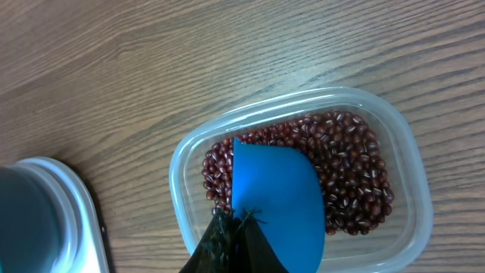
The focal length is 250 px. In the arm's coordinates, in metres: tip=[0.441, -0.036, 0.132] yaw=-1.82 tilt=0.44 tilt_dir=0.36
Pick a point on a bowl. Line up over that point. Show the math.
Bowl: at (405, 245)
Going straight down, the gripper lands at: (279, 162)
Gap right in the picture ≈ 0.081 m
Gap up in the picture ≈ -0.031 m
Picture right, in the arm's axes = (cos(yaw), sin(yaw)) = (cos(-1.82), sin(-1.82)) = (-0.247, -0.969)
Picture up, in the arm's axes = (-sin(yaw), cos(yaw)) = (0.969, -0.247)
Move = gap right × picture right + gap up × picture up = 0.081 × (-0.247, -0.969) + (-0.031) × (0.969, -0.247) = (-0.050, -0.071) m
Target = tip + move = (0.441, -0.036) + (-0.050, -0.071) = (0.391, -0.107) m
Length of the move = √((-0.050)² + (-0.071)²) = 0.087 m
Lined up before the move (within 0.02 m)? 0.087 ≥ 0.02, so no
